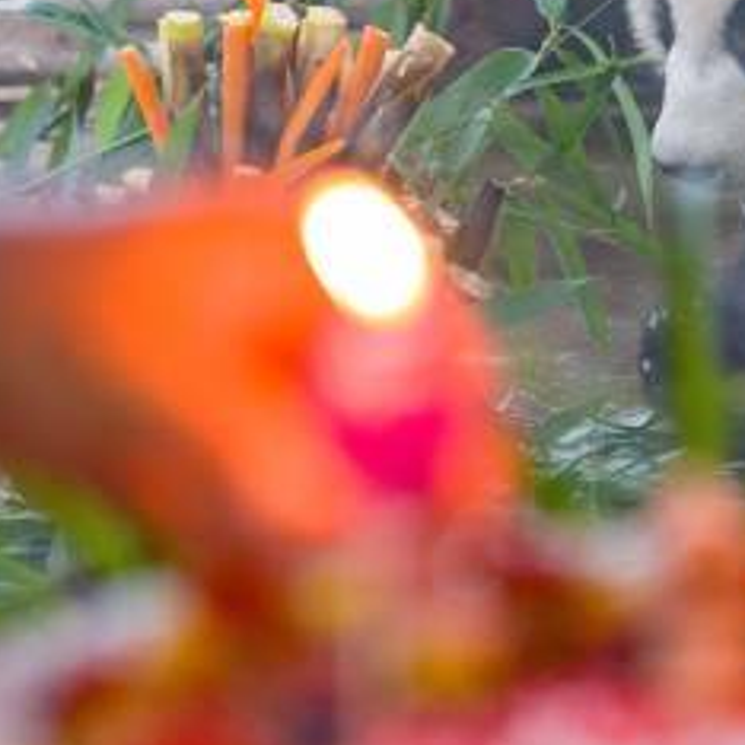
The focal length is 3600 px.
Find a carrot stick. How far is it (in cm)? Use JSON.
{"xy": [234, 87], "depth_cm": 244.1}
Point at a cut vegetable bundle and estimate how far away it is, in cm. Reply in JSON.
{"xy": [288, 84], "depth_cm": 243.3}
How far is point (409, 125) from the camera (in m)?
2.460
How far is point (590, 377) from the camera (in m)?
2.516
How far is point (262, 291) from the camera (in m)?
1.262
